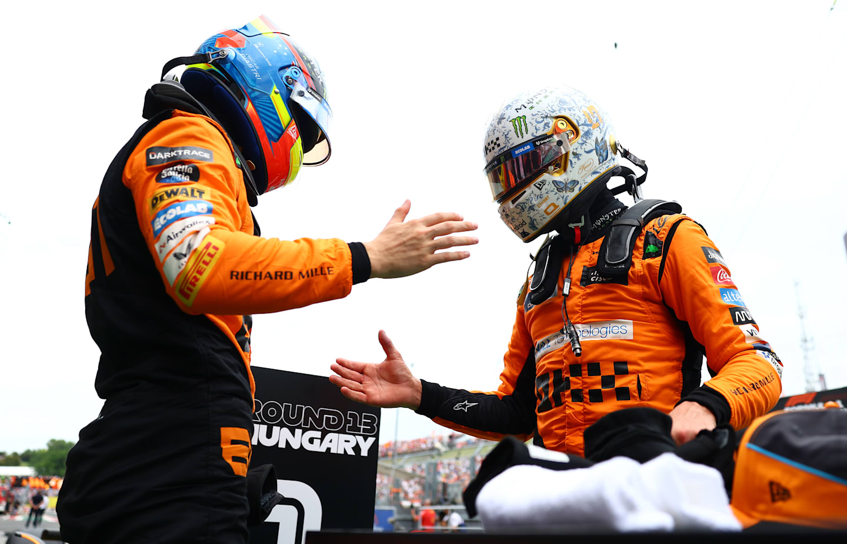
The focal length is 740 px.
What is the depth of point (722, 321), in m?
1.135
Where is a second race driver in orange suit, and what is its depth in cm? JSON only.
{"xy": [594, 300], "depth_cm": 127.1}
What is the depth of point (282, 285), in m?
0.932
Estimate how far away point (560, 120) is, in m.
1.450
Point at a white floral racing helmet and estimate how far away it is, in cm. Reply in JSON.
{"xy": [547, 157], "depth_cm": 141.6}
